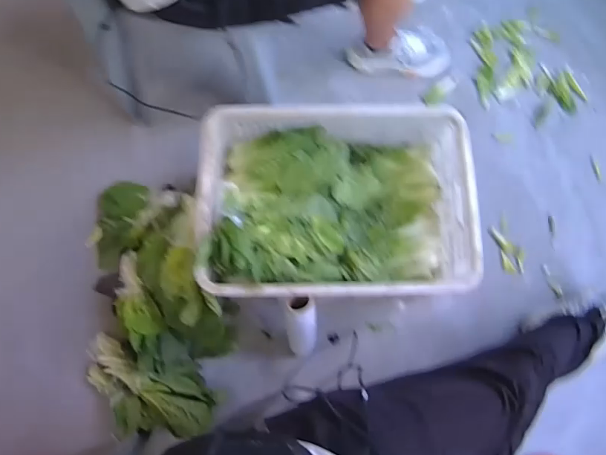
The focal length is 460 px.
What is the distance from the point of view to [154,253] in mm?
903

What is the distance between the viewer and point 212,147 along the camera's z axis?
878 millimetres

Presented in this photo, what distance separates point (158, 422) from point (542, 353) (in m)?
0.804

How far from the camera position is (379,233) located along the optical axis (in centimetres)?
96.3

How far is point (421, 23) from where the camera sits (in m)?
1.218

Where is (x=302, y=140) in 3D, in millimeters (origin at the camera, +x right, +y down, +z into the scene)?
(1, -176, 922)

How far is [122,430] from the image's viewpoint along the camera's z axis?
37.42 inches

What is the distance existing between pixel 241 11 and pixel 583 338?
3.192 ft

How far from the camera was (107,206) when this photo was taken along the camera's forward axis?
1088 millimetres

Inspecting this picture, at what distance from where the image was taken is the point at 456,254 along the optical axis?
93.1cm

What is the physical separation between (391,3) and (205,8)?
1.297ft

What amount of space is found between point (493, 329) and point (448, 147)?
501mm

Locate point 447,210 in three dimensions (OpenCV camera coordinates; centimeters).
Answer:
(32.4, -2.9, 99.3)

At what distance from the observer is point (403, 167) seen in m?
0.979

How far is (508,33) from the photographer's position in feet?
4.217

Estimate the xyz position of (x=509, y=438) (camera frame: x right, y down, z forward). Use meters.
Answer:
(0.337, 0.343, 0.625)
